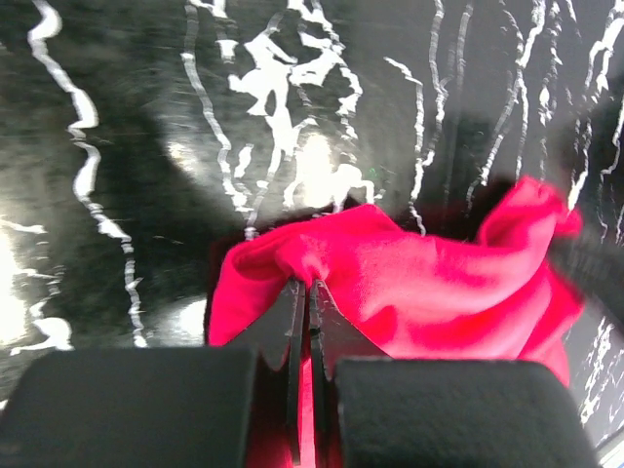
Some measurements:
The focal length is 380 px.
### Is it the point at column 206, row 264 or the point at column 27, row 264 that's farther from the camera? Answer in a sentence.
When the point at column 206, row 264 and the point at column 27, row 264 are compared by camera distance, the farther is the point at column 206, row 264.

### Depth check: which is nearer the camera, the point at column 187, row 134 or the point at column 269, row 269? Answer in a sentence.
Weighing the point at column 187, row 134 against the point at column 269, row 269 for camera distance, the nearer is the point at column 187, row 134.

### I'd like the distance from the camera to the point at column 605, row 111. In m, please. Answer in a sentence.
Seen from the camera, the point at column 605, row 111 lies at a depth of 0.243 meters.

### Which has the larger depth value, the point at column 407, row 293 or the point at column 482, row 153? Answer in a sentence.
Of the point at column 407, row 293 and the point at column 482, row 153, the one sitting further away is the point at column 482, row 153.

